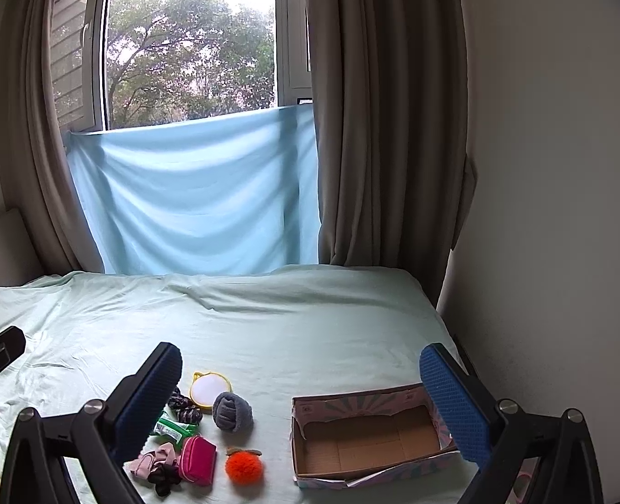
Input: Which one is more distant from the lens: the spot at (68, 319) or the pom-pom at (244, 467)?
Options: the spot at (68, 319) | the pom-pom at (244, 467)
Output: the spot at (68, 319)
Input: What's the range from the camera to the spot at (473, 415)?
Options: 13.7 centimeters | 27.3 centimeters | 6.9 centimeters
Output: 6.9 centimeters
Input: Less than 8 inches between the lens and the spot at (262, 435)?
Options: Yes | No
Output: No
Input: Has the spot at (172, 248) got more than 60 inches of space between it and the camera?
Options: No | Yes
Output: No
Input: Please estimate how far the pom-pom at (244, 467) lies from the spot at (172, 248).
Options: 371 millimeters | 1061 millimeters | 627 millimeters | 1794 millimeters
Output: 1061 millimeters
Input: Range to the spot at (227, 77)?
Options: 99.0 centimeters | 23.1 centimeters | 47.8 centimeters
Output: 99.0 centimeters
